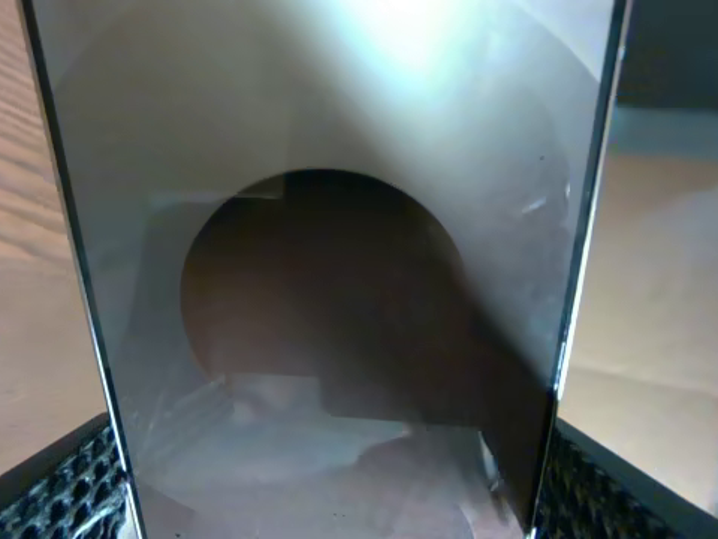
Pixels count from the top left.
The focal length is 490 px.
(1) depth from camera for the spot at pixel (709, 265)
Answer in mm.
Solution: ~875 mm.
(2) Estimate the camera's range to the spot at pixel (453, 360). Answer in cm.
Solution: ~7.9 cm.
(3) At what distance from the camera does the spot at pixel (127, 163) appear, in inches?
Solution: ~2.7 in.
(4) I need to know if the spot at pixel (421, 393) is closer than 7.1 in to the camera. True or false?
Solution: True.
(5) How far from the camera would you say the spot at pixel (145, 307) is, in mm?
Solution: ~75 mm.
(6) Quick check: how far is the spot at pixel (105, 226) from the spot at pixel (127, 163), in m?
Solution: ~0.010 m.
